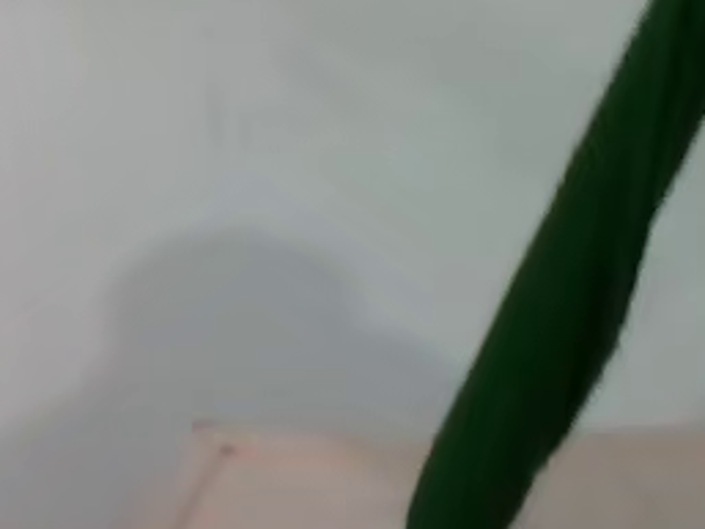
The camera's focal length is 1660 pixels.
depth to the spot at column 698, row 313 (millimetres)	480
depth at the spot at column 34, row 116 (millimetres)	607
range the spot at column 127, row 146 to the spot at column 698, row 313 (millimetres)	214
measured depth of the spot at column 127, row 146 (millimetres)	584
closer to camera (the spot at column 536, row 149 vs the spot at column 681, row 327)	spot at column 681, row 327
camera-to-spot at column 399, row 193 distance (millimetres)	543
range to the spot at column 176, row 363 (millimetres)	495
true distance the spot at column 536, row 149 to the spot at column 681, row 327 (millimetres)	99
